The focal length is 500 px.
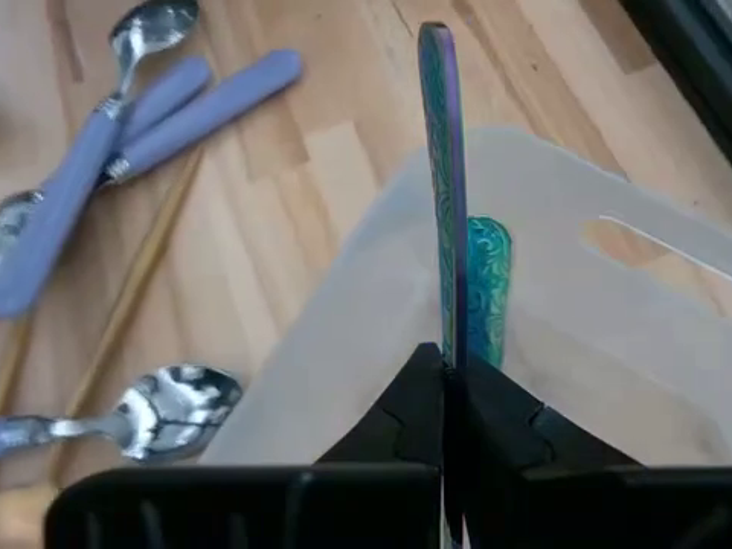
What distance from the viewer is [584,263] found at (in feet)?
0.59

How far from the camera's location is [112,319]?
0.642ft

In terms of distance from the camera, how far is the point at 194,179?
0.701 feet

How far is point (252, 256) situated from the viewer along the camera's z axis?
199mm

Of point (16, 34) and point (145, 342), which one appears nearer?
point (145, 342)

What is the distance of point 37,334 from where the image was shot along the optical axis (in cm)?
20.1

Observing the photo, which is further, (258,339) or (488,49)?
(488,49)

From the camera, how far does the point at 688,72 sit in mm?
192

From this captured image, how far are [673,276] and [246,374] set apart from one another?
0.16 m

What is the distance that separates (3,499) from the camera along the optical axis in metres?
0.17

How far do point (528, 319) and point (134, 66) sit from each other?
0.638 feet

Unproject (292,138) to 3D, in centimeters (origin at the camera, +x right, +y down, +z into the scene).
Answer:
(-3.1, -5.8, 21.4)

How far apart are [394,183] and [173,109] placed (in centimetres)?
10.2

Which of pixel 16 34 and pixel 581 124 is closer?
pixel 581 124

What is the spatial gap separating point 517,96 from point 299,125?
3.71 inches

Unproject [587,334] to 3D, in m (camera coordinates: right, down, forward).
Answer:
(0.080, 0.022, 0.172)

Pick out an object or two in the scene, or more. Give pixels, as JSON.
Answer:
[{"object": "clear tub", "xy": [651, 351]}, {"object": "teal handle", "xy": [438, 170]}]

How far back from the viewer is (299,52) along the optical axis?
0.23 metres
